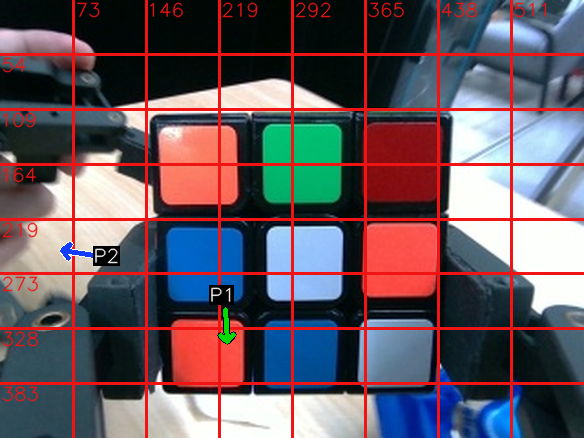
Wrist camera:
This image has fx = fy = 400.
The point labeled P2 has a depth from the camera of 28.4 cm.
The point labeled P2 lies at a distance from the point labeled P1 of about 25.8 cm.
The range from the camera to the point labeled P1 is 8.1 cm.
